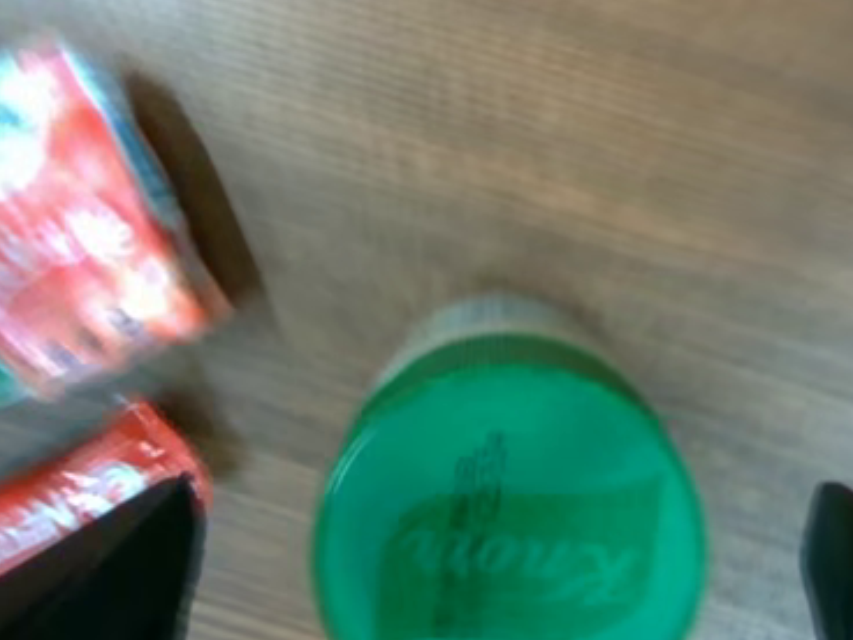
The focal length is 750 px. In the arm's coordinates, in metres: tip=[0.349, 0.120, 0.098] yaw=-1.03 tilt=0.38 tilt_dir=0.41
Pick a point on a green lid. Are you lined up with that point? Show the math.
Green lid: at (513, 536)
Spot straight below the gripper: (495, 459)
Gap right in the picture ≈ 0.003 m
Gap up in the picture ≈ -0.013 m
Picture right, in the arm's axes = (cos(yaw), sin(yaw)) = (cos(-1.03), sin(-1.03)) = (0.515, -0.857)
Picture up, in the arm's axes = (-sin(yaw), cos(yaw)) = (0.857, 0.515)
Move = gap right × picture right + gap up × picture up = 0.003 × (0.515, -0.857) + (-0.013) × (0.857, 0.515) = (-0.010, -0.009) m
Target = tip + move = (0.349, 0.120) + (-0.010, -0.009) = (0.339, 0.111) m
Length of the move = √((-0.010)² + (-0.009)²) = 0.013 m
Lined up (within 0.02 m)? 0.013 < 0.02, so yes
